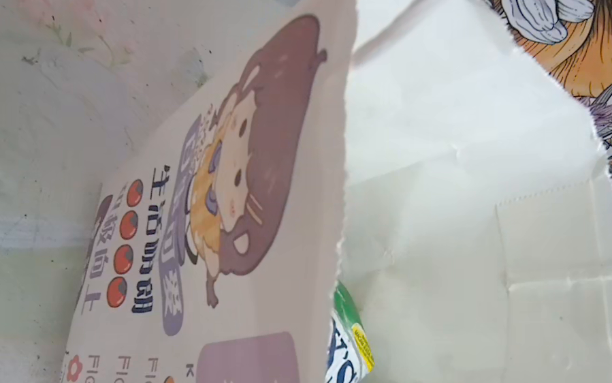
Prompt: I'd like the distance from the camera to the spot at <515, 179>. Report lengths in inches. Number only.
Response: 8.3

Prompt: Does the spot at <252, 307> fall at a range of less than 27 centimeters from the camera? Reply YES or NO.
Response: YES

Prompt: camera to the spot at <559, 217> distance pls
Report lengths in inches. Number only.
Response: 8.0

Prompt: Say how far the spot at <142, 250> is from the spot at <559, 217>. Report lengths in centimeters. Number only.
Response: 18.2

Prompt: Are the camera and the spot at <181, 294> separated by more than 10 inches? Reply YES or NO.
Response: NO

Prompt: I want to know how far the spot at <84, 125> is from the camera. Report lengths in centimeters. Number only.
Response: 33.6

